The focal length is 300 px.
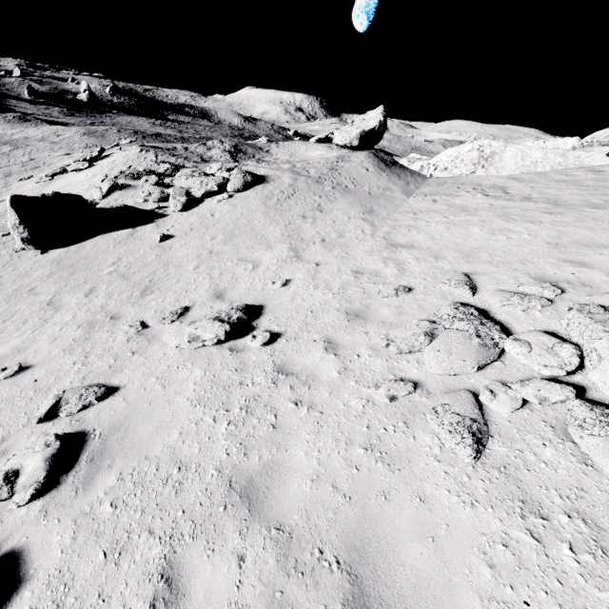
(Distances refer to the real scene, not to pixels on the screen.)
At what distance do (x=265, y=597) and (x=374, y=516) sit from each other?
134 cm

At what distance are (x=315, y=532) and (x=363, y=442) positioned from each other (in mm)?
1254

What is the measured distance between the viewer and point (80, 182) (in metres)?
18.6

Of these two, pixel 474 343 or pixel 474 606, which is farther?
pixel 474 343

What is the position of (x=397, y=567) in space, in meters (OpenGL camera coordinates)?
(0.92, -2.61, -3.02)

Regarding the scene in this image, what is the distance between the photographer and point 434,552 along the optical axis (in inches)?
121

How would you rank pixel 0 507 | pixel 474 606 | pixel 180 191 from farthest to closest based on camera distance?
pixel 180 191, pixel 0 507, pixel 474 606

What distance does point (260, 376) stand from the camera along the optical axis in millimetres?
5719

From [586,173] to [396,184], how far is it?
8442 mm

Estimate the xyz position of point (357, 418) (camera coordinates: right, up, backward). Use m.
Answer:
(0.79, -1.70, -4.56)

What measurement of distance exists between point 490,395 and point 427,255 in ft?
17.6

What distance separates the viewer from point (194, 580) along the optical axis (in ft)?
10.6

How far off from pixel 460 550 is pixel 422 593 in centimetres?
56

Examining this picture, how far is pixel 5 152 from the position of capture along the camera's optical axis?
1094 inches

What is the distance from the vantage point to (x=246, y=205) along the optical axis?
14648mm

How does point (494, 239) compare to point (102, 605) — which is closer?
point (102, 605)

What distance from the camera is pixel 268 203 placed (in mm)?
14602

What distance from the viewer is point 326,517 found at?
3.51m

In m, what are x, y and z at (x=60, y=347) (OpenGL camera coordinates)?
(-5.99, -1.06, -7.47)

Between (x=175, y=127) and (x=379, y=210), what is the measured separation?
75489 millimetres

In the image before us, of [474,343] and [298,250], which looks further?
[298,250]

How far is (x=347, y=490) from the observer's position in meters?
3.72

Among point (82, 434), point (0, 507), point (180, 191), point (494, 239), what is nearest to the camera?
point (0, 507)
